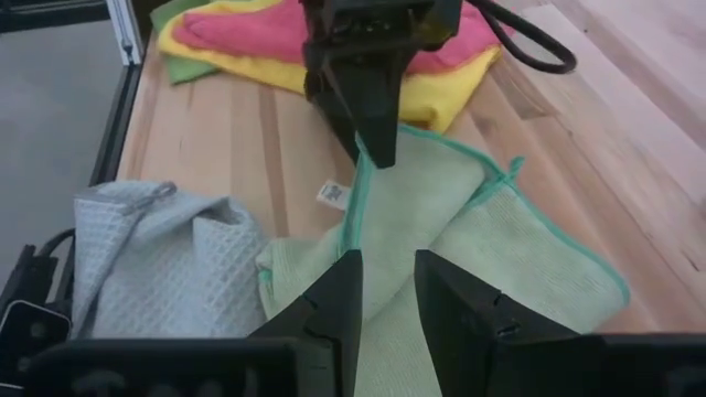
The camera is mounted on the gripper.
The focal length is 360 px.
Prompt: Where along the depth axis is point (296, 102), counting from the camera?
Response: About 353 millimetres.

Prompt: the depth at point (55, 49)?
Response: About 423 millimetres.

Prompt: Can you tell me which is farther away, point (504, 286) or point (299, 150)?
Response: Point (299, 150).

